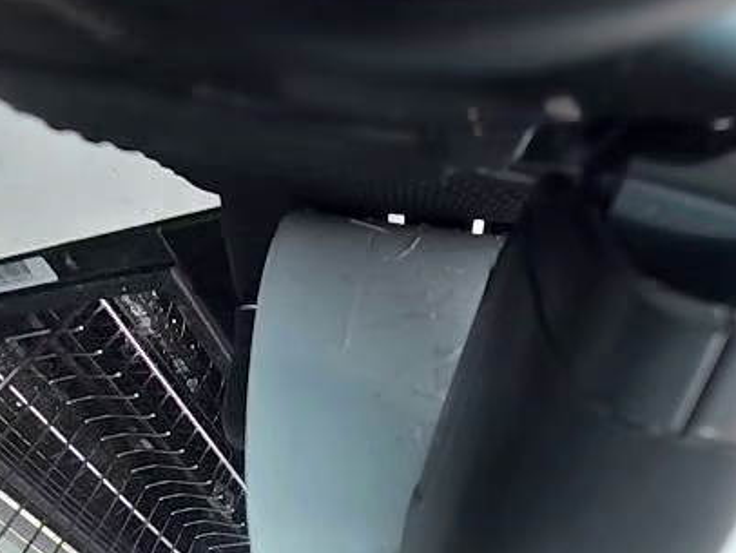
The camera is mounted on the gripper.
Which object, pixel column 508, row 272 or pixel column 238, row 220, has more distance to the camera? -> pixel column 238, row 220
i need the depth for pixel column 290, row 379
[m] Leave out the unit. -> 0.086
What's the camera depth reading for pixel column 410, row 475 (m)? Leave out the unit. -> 0.083
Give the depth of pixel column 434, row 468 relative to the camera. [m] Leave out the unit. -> 0.071
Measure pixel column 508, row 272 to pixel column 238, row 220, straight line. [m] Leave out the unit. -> 0.061
